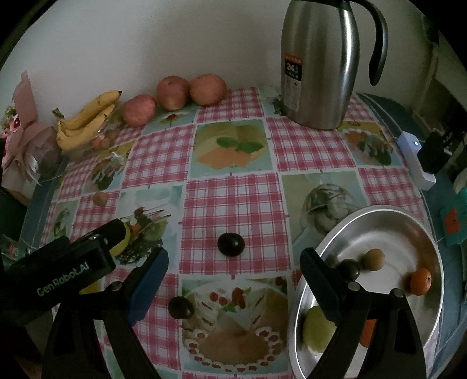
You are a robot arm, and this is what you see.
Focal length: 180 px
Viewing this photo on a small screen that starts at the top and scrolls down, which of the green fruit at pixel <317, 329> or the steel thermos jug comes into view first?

the steel thermos jug

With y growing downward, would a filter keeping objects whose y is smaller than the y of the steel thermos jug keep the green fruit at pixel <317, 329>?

no

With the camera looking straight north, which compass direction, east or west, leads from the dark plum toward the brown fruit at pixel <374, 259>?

east

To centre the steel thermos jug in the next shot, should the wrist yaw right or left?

right

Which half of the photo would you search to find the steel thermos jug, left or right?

right

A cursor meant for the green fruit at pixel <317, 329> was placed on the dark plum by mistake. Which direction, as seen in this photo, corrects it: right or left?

right

